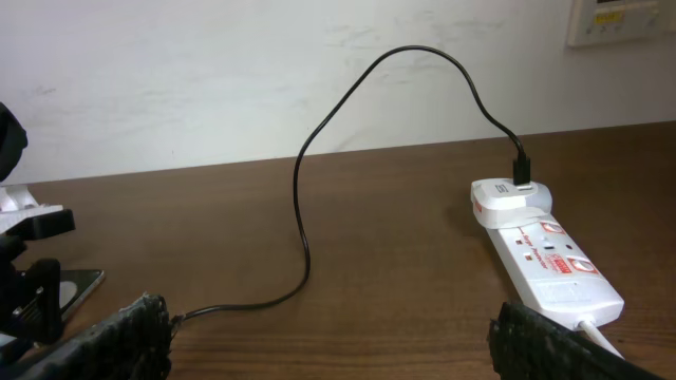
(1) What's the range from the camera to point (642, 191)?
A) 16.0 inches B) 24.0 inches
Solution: A
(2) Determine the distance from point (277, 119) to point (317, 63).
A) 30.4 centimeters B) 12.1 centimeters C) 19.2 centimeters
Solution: B
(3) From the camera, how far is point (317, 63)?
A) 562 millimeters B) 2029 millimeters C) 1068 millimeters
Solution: A
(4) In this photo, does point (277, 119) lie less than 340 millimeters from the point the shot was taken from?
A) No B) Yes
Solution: A
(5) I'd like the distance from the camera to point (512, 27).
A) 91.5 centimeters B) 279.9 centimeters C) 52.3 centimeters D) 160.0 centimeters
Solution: C
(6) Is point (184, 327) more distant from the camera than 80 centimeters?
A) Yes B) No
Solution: B
